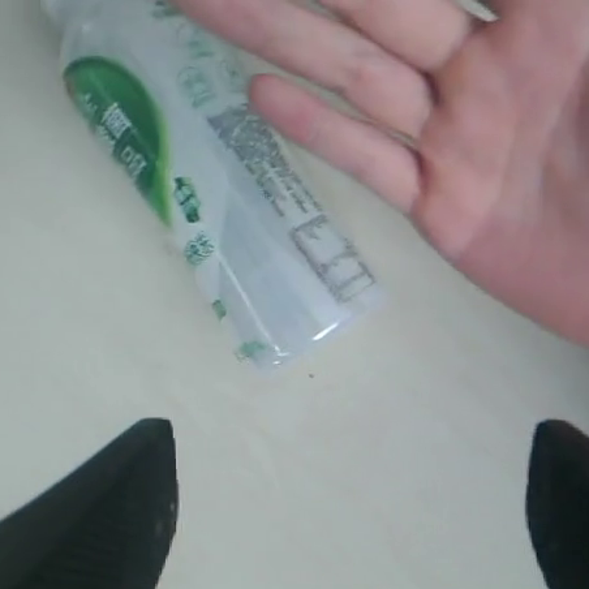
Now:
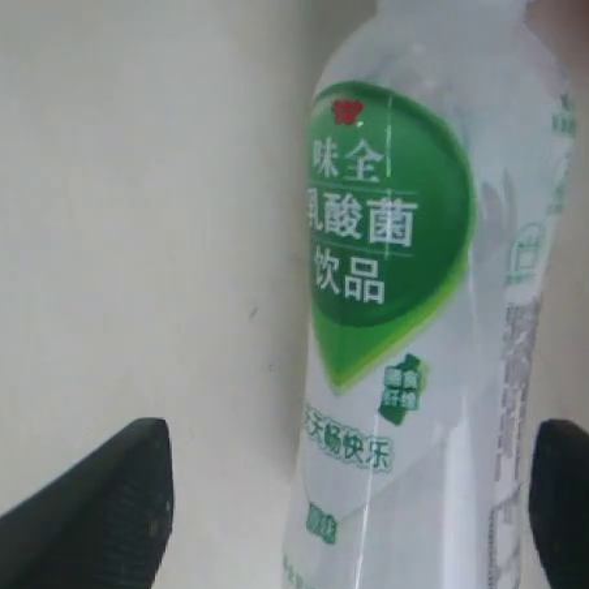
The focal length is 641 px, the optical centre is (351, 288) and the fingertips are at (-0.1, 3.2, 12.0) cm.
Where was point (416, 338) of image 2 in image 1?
[171, 168]
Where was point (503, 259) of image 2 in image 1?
[181, 96]
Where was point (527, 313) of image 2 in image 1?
[229, 117]
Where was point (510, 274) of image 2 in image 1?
[193, 101]
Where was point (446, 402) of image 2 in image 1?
[212, 189]
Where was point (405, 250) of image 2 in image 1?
[132, 129]
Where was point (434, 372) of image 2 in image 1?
[194, 177]
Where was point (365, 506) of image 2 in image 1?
[222, 277]
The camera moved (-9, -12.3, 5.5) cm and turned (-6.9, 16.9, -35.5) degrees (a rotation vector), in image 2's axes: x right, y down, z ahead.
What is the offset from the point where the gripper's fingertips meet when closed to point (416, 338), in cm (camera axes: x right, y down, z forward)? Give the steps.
In image 1: (171, 168)
Lens distortion: small
With the camera's turn undone = (171, 168) rotated by (6.9, -16.9, 35.5) degrees = (95, -89)
Parallax in y = -89 - 338 = -427 px
Pixels from centre = -89 - 288 = -377 px
Depth = (focal length × move down - pixels from centre × move ahead) / parallax = (641 × (-12.3) - (-377) × 5.5) / (-427) = (-7884.3 - (-2073.5)) / (-427) = -5810.8 / (-427) = 13.6 cm
Right of the camera = (x - centre x) × depth / focal length = (416 - 351) × 13.6 / 641 = 1.4 cm
Down from the camera = (y - centre y) × depth / focal length = (338 - 288) × 13.6 / 641 = 1.1 cm
Offset = (right, down, depth) - fingertips = (1.4, 1.1, 13.6) - (-0.1, 3.2, 12.0) = (1.5, -2.1, 1.6) cm
Between the fingers? no
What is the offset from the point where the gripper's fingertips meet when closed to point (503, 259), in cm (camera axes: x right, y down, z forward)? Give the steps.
In image 1: (181, 96)
Lens distortion: small
With the camera's turn undone = (181, 96) rotated by (6.9, -16.9, 35.5) degrees = (154, -149)
Parallax in y = -149 - 259 = -408 px
Pixels from centre = -149 - 288 = -437 px
Depth = (focal length × move down - pixels from centre × move ahead) / parallax = (641 × (-12.3) - (-437) × 5.5) / (-408) = (-7884.3 - (-2403.5)) / (-408) = -5480.8 / (-408) = 13.4 cm
Right of the camera = (x - centre x) × depth / focal length = (503 - 351) × 13.4 / 641 = 3.2 cm
Down from the camera = (y - centre y) × depth / focal length = (259 - 288) × 13.4 / 641 = -0.6 cm
Offset = (right, down, depth) - fingertips = (3.2, -0.6, 13.4) - (-0.1, 3.2, 12.0) = (3.3, -3.8, 1.4) cm
Between the fingers? no
